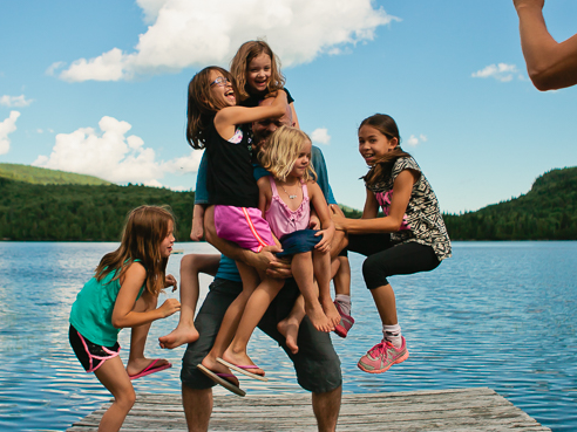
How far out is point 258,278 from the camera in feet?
15.2

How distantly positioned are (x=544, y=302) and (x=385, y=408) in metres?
27.3

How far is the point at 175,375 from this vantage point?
14119 millimetres

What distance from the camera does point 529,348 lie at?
760 inches

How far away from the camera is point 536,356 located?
709 inches

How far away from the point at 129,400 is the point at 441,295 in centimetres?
3089

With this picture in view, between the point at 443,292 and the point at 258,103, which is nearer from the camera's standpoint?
the point at 258,103

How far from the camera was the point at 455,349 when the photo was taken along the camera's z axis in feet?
60.9

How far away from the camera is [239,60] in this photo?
446 cm

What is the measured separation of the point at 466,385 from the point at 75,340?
10.6m

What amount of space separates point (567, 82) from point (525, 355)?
17.3 metres

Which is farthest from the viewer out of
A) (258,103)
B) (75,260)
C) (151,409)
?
(75,260)

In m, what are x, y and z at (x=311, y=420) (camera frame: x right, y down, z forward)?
(0.20, 1.84, 6.42)

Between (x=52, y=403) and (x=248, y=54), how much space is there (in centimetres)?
912

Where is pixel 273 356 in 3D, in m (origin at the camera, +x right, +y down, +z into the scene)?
(-0.34, 3.09, 15.60)

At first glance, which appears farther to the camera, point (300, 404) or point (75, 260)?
point (75, 260)

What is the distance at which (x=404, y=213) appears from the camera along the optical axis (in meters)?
4.96

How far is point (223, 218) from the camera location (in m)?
4.42

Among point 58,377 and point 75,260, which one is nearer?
point 58,377

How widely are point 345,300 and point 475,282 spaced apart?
4006 centimetres

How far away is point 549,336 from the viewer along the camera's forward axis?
21.6 meters

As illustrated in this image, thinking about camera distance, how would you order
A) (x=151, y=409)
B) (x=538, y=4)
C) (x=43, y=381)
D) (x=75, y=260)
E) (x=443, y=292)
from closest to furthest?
(x=538, y=4) → (x=151, y=409) → (x=43, y=381) → (x=443, y=292) → (x=75, y=260)

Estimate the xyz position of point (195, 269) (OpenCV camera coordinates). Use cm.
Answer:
(-67, 38, 496)
